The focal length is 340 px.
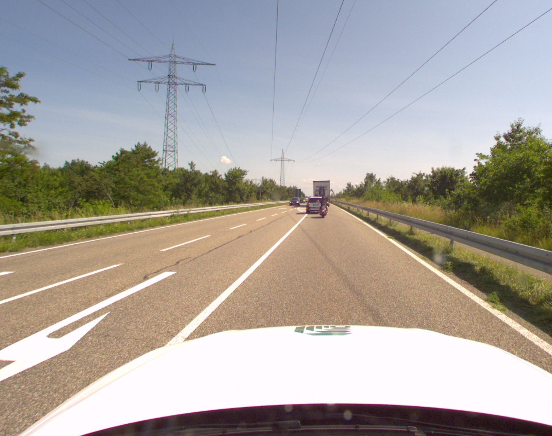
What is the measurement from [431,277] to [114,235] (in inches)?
526

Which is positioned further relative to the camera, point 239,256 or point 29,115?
point 29,115

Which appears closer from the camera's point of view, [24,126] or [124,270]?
[124,270]

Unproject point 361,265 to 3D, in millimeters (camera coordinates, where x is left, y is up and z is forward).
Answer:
(-1929, -1033, 7510)

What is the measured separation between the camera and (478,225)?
13094 millimetres

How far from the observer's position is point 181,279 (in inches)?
269

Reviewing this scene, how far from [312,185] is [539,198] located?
36.6 metres

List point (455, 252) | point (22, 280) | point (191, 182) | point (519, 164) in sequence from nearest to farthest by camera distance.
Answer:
point (22, 280) < point (455, 252) < point (519, 164) < point (191, 182)

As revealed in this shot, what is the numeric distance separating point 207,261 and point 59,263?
3.50 m

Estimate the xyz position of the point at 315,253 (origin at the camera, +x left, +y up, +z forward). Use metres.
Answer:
(-1.11, -0.92, 9.26)

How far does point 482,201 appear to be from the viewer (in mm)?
16108

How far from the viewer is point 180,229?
58.4 feet

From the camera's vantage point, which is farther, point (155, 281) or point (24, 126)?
point (24, 126)

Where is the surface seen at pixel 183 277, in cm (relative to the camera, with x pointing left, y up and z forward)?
(168, -109, 683)

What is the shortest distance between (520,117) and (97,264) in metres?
28.2

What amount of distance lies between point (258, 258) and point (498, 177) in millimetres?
13556

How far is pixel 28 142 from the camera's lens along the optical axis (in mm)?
20702

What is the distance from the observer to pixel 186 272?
742 centimetres

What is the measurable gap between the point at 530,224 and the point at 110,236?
15914 mm

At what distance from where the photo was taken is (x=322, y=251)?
9539 mm

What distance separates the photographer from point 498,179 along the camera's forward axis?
1555 centimetres

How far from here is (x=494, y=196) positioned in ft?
48.4

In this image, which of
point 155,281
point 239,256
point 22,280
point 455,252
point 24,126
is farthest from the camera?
point 24,126
